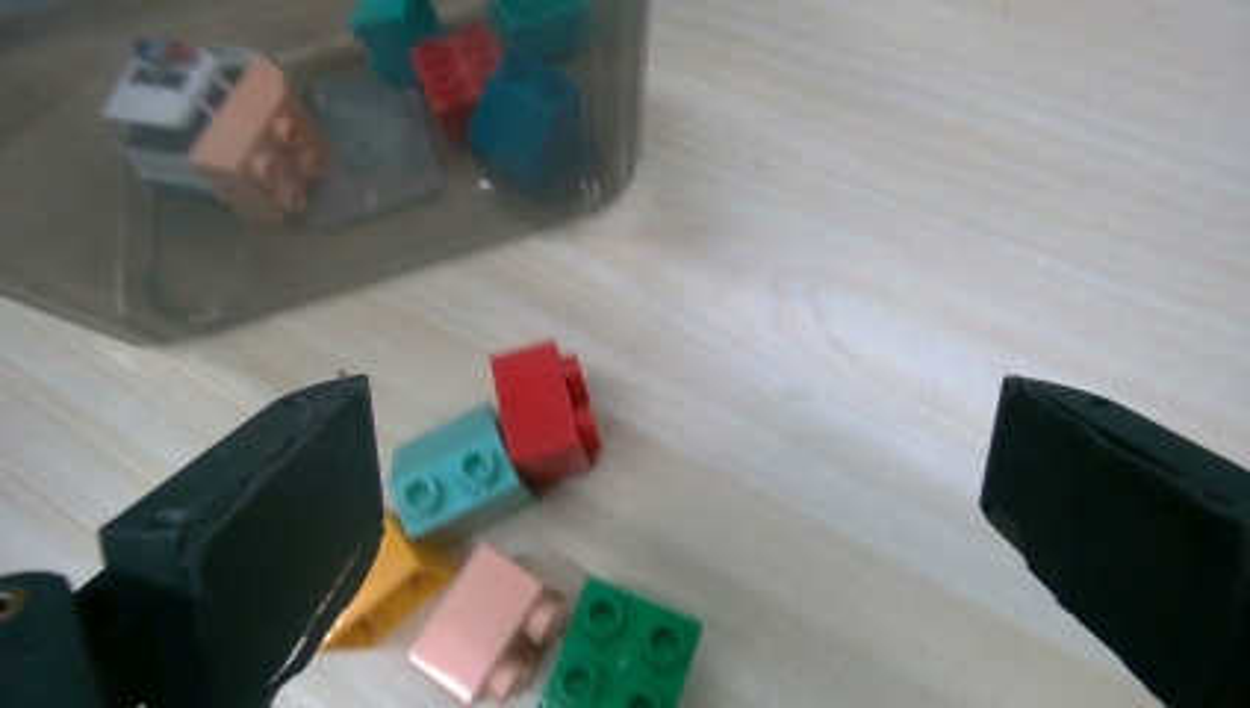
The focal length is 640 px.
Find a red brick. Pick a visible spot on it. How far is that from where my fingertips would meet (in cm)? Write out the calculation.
Where the fingertips would meet: pixel (674, 390), depth ~ 11.2 cm
Red brick: pixel (543, 408), depth ~ 17.3 cm
Ahead = object depth - fingertip depth = 17.3 - 11.2 = 6.1 cm
Right of the fingertips ~ -3.0 cm
Down from the fingertips ~ 0.8 cm
Total distance = sqrt(ahead**2 + right**2 + down**2) = sqrt(6.1**2 + (-3.0)**2 + 0.8**2) = 6.8 cm
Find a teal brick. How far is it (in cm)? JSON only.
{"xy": [458, 473], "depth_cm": 16.7}
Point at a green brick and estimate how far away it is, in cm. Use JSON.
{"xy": [623, 647], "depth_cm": 15.8}
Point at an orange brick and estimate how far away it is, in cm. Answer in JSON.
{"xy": [387, 582], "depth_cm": 15.8}
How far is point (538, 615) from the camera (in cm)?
15.5
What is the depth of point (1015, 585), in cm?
17.6
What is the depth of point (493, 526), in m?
0.192
